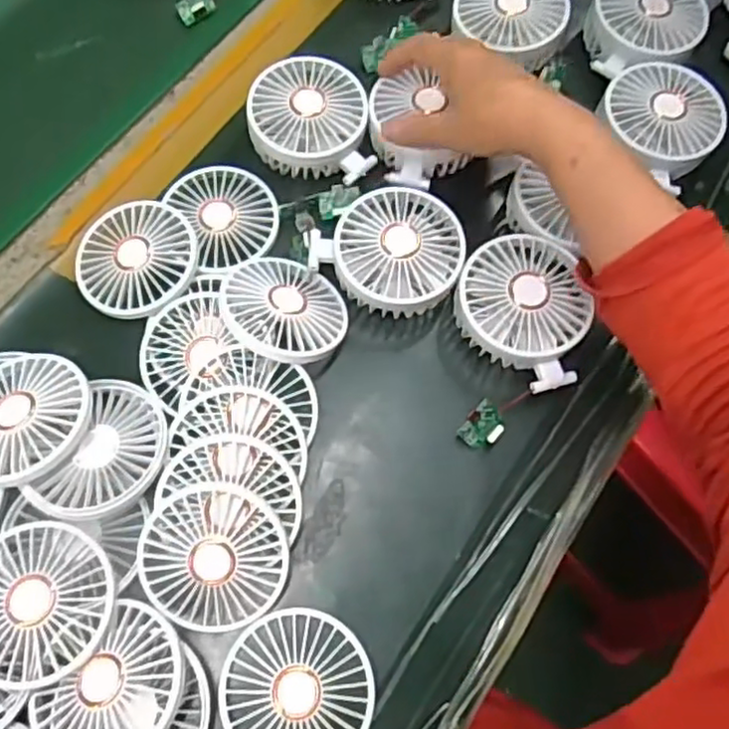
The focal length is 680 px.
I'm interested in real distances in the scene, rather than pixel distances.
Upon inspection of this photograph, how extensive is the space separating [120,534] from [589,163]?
0.356 metres

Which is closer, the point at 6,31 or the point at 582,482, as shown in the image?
the point at 582,482

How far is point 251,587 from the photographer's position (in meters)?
0.403

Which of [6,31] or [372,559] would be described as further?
[6,31]

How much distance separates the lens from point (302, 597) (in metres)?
0.419

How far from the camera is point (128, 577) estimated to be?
399 mm

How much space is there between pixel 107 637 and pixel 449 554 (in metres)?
0.210

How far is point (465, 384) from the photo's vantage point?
1.547 feet

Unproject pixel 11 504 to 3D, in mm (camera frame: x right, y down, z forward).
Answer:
(-222, 88, 413)

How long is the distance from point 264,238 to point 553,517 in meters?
0.272

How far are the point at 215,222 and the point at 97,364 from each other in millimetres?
131

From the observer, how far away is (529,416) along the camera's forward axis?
0.466 meters

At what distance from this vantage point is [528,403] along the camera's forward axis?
468 millimetres

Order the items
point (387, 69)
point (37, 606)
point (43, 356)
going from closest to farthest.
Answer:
point (37, 606), point (43, 356), point (387, 69)

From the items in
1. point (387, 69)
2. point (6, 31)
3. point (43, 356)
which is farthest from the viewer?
point (6, 31)

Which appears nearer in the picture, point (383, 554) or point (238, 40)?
point (383, 554)

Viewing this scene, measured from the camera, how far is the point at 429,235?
476 mm

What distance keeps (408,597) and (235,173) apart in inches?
12.57

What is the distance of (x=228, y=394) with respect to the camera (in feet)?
1.366

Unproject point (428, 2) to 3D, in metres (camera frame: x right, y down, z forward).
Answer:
(0.052, -0.299, 0.553)

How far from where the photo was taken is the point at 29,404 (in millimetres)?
399

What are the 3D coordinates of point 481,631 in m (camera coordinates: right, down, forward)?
(0.070, 0.161, 0.421)

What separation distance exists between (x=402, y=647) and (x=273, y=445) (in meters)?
0.144
